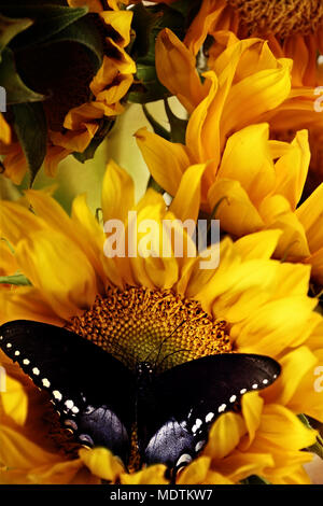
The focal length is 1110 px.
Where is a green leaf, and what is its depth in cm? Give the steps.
Pixel: (31, 134)
Edges: (27, 103), (32, 182)
Apparent size = √((32 - 27)² + (182 - 103)²) = 79 px
Actual size ≈ 2.9 cm
Depth = focal length × actual size / apparent size = 1110 × 2.9 / 79 = 40.7 cm
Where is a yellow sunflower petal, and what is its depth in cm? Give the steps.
Pixel: (58, 271)
Edges: (29, 236), (86, 307)
Apparent size = √((86 - 29)² + (307 - 236)²) = 91 px
Actual size ≈ 3.3 cm
Depth = focal length × actual size / apparent size = 1110 × 3.3 / 91 = 40.3 cm
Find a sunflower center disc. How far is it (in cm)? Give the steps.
Pixel: (151, 326)
Edges: (73, 318), (228, 337)
Apparent size = √((228 - 73)² + (337 - 318)²) = 156 px
Actual size ≈ 5.8 cm
Depth = focal length × actual size / apparent size = 1110 × 5.8 / 156 = 41.3 cm
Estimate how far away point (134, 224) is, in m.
0.397
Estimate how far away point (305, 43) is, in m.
0.459
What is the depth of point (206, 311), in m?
0.411
